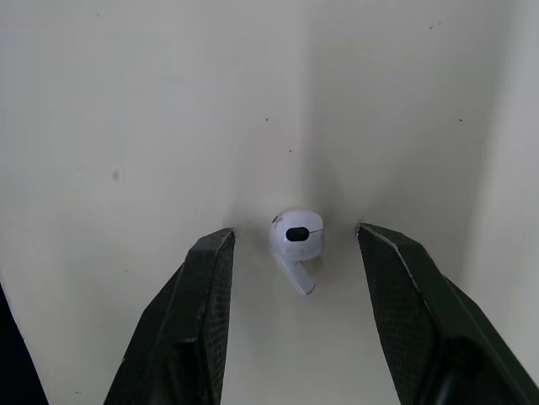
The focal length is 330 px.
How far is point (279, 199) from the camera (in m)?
0.10
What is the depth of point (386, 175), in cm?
9.8
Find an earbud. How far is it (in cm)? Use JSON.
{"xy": [296, 231], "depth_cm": 10.0}
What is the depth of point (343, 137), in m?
0.10
